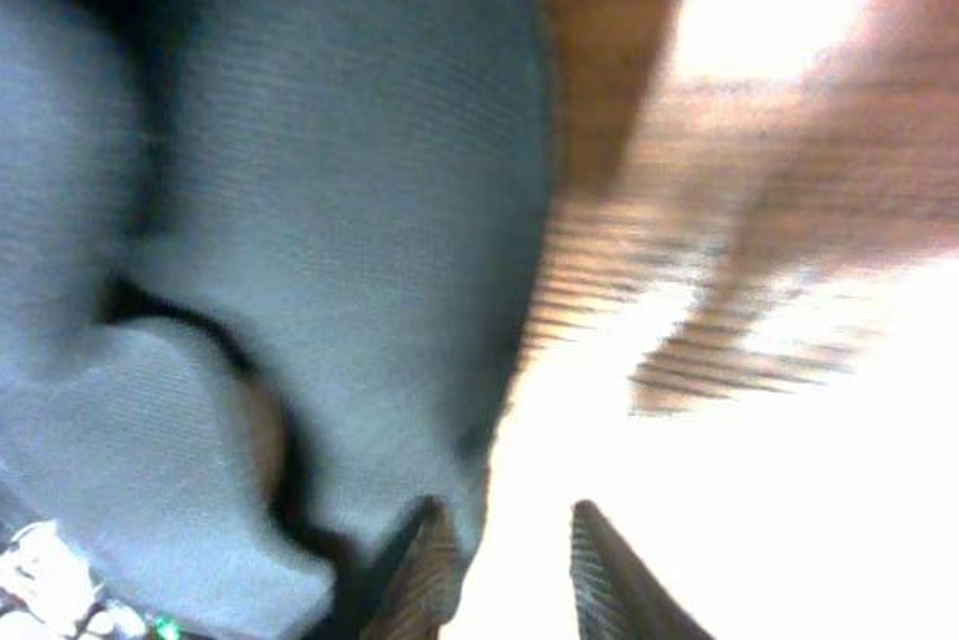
Q: Would the gripper have to move left or right to meet the black fabric @ [327, 181]?
a: left
b: right
A: a
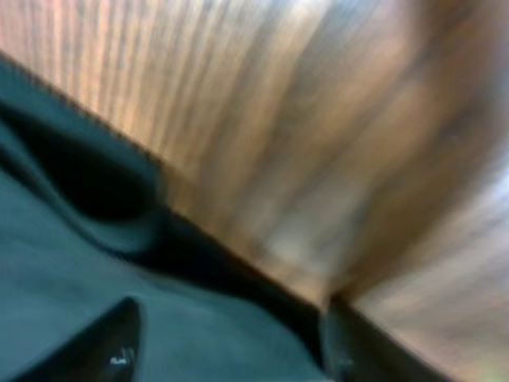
Q: Would the gripper have to move left or right to meet the dark cloth @ [34, 218]?
a: right
b: left
A: b
